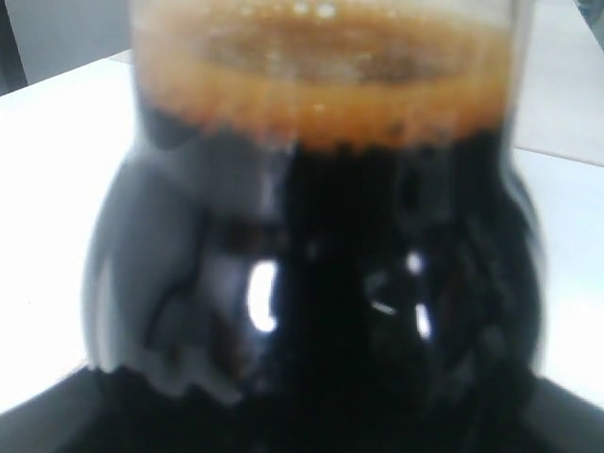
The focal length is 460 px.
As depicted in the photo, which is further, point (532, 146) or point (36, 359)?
point (532, 146)

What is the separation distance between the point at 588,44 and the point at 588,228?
636mm

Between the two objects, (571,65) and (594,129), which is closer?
(594,129)

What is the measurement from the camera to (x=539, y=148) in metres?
0.48

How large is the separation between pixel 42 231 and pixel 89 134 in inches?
6.07

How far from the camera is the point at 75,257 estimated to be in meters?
0.32

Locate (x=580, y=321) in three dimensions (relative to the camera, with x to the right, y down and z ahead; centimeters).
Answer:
(17.5, 7.2, 29.3)

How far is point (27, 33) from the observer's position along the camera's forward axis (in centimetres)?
89.9

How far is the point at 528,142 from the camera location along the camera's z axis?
0.49m

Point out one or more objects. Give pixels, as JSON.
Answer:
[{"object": "bottle", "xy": [321, 284]}]

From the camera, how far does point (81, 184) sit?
38.9cm

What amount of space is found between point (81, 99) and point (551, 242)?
49.4 cm

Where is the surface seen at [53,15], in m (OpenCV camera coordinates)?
(-0.482, -0.371, 0.917)

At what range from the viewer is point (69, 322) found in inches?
10.77

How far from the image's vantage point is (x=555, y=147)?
488 mm

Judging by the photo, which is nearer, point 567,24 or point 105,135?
point 105,135

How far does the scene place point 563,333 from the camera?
28.3 cm

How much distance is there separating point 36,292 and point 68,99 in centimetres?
31.0
